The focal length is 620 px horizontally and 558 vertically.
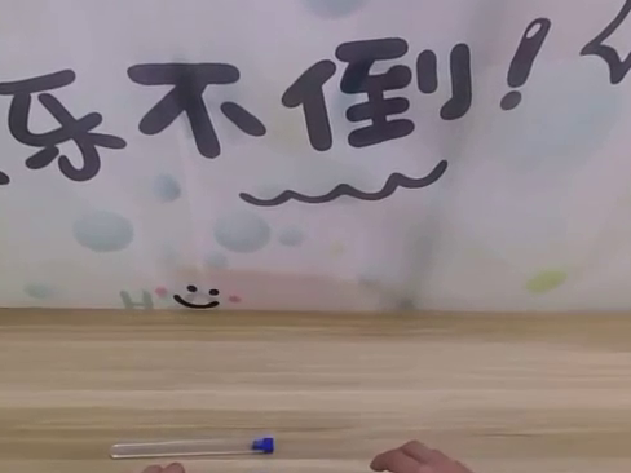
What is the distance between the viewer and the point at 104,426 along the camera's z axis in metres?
0.601

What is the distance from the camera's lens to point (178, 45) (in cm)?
50.5

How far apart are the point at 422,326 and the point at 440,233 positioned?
146 millimetres

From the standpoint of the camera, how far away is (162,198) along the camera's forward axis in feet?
2.033

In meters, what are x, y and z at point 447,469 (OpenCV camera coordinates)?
(0.103, 0.200, 0.461)

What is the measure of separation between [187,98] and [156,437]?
35.7 centimetres

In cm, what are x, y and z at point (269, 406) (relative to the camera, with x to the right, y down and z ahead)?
(-4.9, 19.7, 63.1)

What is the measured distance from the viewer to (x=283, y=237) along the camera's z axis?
0.663 metres

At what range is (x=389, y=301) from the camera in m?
0.747

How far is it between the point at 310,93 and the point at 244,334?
1.070 feet

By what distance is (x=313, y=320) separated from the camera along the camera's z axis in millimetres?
741

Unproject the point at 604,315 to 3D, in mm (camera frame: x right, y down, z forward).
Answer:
(362, 111, 775)

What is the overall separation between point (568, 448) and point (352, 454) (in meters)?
0.227

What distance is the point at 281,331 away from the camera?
723mm

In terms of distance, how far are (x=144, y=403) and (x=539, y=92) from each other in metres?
0.501

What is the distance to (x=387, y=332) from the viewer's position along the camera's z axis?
28.84 inches

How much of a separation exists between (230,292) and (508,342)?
33.8cm

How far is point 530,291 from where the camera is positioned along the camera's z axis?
2.415ft
